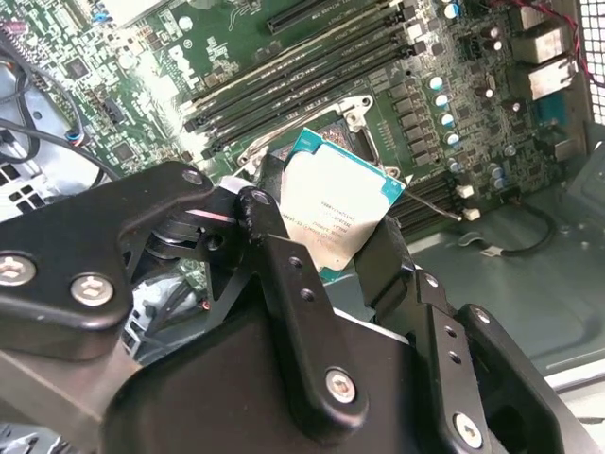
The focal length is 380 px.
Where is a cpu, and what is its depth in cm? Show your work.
Position in the image: (336, 213)
Edge pixels: (282, 176), (372, 233)
Apparent span = sqrt((372 - 282)^2 + (233 - 176)^2) = 107 px
Physical span: about 4.2 cm
Distance from the camera = focal length * physical span / apparent span = 380 * 4.2 / 107 = 14.9 cm
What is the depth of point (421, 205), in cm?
28.9
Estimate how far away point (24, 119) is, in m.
0.247
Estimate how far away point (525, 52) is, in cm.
22.5
